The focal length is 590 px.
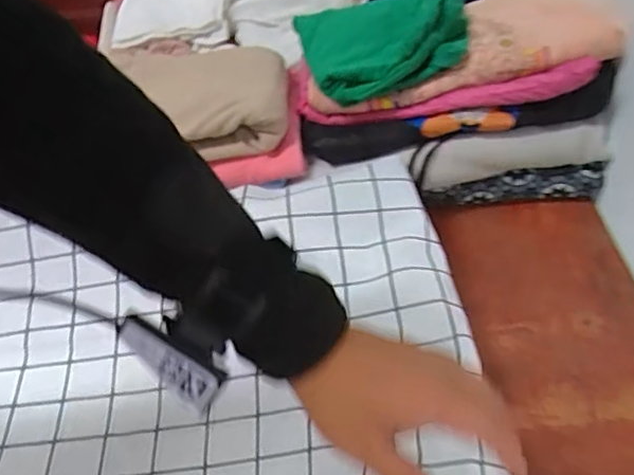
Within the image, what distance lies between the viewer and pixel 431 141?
2.176 feet

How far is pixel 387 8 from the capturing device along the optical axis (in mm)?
717

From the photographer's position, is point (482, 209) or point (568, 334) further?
point (482, 209)

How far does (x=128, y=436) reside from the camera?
0.554 meters

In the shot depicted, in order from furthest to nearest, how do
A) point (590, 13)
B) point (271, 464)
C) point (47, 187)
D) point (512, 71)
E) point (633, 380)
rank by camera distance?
point (590, 13) > point (512, 71) > point (633, 380) > point (271, 464) > point (47, 187)

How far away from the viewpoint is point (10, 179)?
333 mm

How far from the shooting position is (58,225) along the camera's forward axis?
1.129ft

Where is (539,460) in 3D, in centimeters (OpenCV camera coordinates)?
(19.8, 19.8, 52.1)

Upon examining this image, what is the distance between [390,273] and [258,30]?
474 mm

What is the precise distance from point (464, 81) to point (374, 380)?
0.433 meters

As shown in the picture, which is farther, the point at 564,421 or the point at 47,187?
the point at 564,421

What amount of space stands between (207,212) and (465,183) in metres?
0.435

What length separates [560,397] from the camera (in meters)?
0.565

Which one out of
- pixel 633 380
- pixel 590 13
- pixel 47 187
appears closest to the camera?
pixel 47 187

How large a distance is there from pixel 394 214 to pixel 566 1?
34.8cm

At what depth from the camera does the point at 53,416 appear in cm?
57.5

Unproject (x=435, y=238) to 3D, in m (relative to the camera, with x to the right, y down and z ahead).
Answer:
(0.125, 0.001, 0.614)

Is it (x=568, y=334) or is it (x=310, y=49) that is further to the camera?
(x=310, y=49)

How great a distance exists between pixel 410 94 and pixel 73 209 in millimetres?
422

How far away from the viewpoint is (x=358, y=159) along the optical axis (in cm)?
67.3

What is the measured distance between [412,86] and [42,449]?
0.517m

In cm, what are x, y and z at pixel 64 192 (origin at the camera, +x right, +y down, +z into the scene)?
(-14.3, -2.6, 33.7)

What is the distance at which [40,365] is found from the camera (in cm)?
60.5
